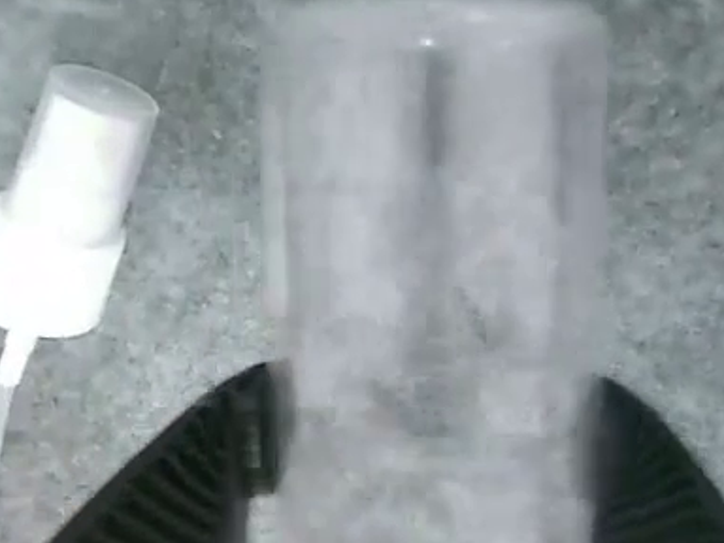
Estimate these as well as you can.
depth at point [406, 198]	124 mm
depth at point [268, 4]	140 mm
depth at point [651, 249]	144 mm
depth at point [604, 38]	132 mm
